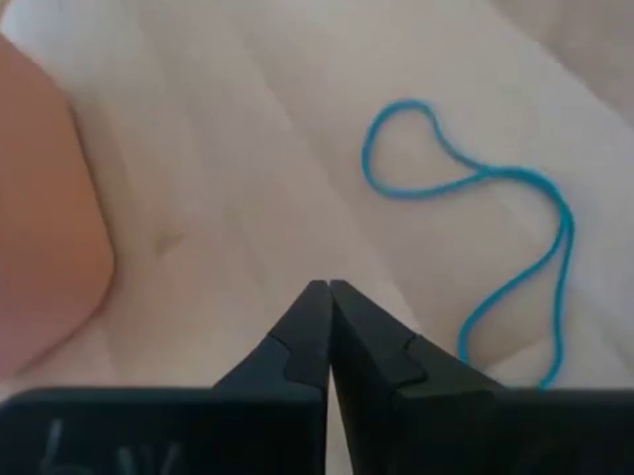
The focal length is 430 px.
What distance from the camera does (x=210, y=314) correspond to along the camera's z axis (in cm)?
19.3

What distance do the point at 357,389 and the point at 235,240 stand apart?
12.7 centimetres

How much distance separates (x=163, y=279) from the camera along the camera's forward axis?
208mm

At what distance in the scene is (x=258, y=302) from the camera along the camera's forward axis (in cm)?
18.5

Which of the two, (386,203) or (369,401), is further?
(386,203)

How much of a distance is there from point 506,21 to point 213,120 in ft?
0.457

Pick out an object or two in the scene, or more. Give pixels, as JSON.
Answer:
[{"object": "blue band", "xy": [567, 226]}]

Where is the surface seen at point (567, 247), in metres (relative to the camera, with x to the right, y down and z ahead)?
(0.082, 0.003, 0.147)

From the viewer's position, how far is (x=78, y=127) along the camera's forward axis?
0.263 meters

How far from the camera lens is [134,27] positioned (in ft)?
0.869

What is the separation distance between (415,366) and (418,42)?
0.160 m

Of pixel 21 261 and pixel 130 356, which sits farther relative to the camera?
pixel 130 356

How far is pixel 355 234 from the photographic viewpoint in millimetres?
176

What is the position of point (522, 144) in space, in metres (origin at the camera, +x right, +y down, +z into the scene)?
(0.074, -0.034, 0.160)

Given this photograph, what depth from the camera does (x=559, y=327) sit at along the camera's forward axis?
14.2 cm

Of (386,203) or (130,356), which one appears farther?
(130,356)

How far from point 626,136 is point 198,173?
17.6 centimetres

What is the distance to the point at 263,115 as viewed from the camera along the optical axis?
20.8 cm
